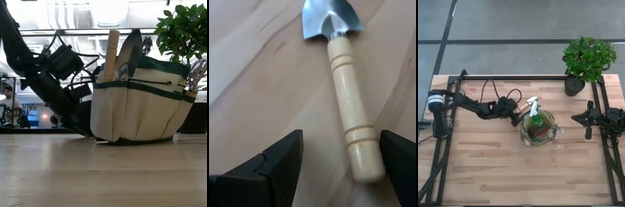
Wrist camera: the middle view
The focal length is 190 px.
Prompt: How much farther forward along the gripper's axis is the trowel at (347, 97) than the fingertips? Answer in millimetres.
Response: 16

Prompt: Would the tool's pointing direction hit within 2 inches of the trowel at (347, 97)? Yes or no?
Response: yes

